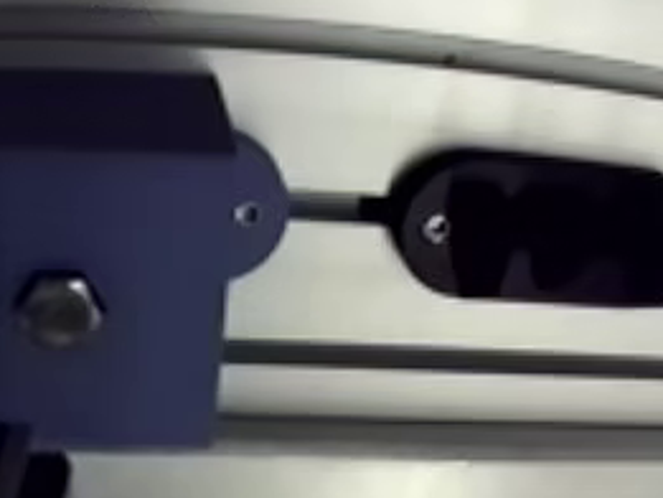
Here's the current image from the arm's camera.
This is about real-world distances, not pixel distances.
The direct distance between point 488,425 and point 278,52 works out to 14.8 centimeters.
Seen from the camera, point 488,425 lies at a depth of 33.0 centimeters.
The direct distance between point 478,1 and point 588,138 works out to 5.6 centimeters.
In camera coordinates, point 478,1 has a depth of 26.8 centimeters.
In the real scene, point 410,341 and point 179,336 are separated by 11.0 centimeters, point to point.
